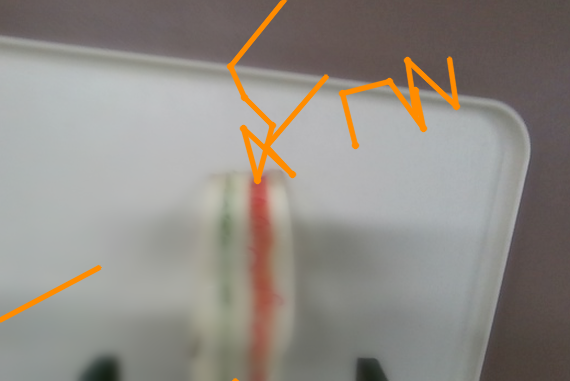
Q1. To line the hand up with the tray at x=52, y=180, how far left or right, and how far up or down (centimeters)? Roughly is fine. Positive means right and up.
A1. [-12, 7]

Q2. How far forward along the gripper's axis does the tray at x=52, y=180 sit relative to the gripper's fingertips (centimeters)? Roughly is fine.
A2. 11

